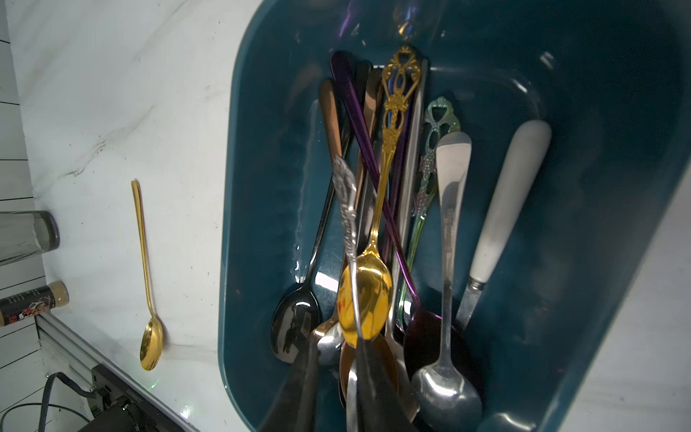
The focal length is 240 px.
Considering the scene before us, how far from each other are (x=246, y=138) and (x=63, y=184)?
39.6cm

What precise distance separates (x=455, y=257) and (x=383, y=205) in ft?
0.18

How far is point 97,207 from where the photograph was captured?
0.31 m

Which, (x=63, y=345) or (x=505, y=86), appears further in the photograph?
(x=63, y=345)

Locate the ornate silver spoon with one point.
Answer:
(348,209)

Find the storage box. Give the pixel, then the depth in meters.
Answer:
(257, 179), 0.144 meters

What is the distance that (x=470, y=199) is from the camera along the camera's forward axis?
0.14 m

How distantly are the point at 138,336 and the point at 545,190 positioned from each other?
0.46 m

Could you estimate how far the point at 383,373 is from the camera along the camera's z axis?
7.5 cm

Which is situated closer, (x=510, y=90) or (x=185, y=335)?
(x=510, y=90)

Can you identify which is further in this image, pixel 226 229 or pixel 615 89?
pixel 226 229

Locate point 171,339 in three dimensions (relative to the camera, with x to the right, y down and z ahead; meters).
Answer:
(-0.202, 0.141, 0.296)

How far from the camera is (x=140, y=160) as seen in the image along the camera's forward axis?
0.865ft

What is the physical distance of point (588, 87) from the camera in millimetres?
97

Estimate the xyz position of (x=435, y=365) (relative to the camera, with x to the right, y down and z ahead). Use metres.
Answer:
(0.053, 0.075, 0.130)

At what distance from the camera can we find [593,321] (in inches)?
3.14

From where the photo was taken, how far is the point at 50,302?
37.5 cm

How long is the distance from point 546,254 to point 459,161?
56 mm

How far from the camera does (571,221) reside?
0.10 metres
